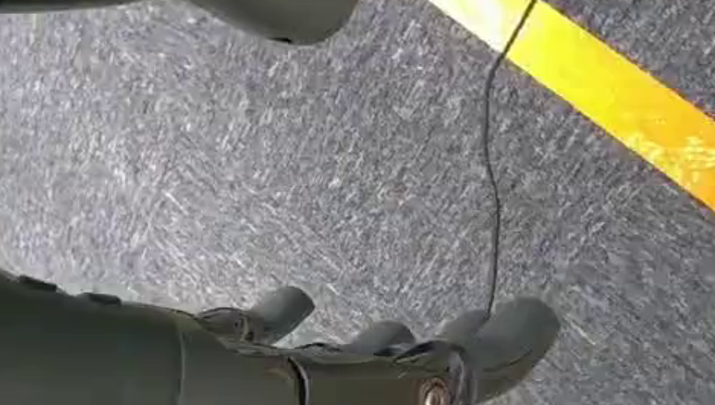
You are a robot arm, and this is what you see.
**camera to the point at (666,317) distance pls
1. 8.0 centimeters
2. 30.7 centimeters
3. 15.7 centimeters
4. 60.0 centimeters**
4

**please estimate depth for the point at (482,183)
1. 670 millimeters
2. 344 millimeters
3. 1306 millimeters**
1

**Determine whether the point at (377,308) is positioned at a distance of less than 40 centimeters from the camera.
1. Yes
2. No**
2

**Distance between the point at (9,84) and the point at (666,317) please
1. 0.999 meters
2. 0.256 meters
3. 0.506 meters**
1

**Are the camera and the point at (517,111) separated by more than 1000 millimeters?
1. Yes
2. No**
2

